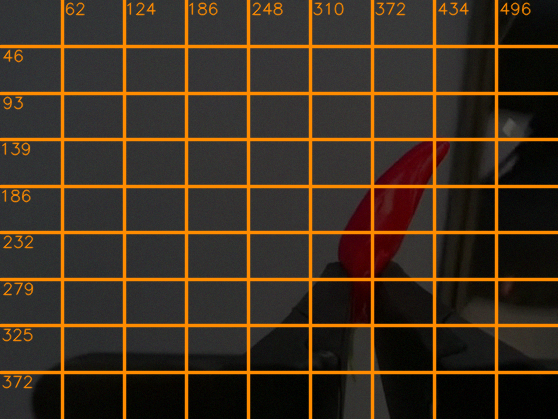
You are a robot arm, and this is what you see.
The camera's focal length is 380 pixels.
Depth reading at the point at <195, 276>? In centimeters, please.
15.4 cm
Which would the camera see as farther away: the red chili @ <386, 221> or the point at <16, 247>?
the point at <16, 247>
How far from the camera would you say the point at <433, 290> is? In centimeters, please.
19.4 cm
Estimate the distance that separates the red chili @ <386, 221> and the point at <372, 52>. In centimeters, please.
11.7 cm
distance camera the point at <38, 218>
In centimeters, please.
13.6 cm
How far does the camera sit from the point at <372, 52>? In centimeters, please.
17.7 cm
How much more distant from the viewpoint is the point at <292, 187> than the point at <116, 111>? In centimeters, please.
2.3 cm
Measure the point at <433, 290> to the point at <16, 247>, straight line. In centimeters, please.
18.3 cm
